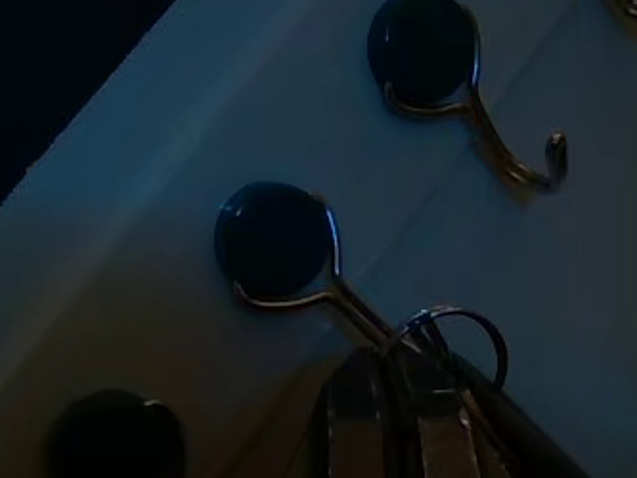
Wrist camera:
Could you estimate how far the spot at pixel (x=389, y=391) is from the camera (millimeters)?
94 mm.
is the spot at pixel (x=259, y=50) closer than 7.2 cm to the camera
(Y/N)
N.
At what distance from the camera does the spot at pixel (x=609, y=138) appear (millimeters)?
140 mm.
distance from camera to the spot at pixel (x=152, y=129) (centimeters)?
11.5 cm.
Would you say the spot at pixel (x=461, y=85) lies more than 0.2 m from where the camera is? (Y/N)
N.
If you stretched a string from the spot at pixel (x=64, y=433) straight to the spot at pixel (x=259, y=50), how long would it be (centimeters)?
6.5 cm.
